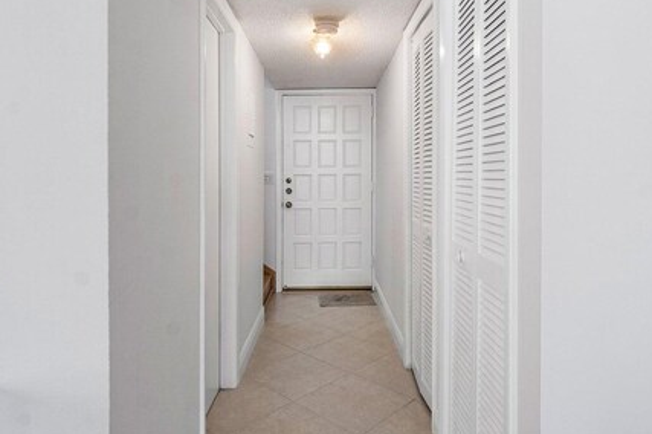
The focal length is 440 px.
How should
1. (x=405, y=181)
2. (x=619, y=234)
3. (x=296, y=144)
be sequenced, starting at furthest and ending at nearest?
(x=296, y=144) > (x=405, y=181) > (x=619, y=234)

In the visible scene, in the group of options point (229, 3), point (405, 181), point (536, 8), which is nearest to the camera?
point (536, 8)

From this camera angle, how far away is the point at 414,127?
9.09 ft

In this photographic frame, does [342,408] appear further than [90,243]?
Yes

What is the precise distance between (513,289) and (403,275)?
1983mm

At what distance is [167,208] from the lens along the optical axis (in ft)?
5.09

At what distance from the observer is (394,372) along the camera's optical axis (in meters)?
3.01

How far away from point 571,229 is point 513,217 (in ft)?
0.65

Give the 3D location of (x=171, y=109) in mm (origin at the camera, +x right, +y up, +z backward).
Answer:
(-558, 393, -1571)

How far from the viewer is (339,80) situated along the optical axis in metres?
4.39

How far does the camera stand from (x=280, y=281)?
5030 millimetres

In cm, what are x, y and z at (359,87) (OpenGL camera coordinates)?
(37, 144, -478)

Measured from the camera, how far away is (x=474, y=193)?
1638mm

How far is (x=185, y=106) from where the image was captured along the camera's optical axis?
1.73 meters

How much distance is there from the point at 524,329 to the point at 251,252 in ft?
7.92

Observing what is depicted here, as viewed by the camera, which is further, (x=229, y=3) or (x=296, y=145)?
(x=296, y=145)

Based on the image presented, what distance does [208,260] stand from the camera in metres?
2.49

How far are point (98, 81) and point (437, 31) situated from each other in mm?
1570

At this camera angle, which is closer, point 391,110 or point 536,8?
point 536,8

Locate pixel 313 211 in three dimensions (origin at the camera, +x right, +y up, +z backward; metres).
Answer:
(-0.14, 0.08, -5.00)

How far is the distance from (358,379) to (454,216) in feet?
4.77

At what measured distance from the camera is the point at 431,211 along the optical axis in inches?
96.4

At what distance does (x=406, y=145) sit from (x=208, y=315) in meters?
1.65
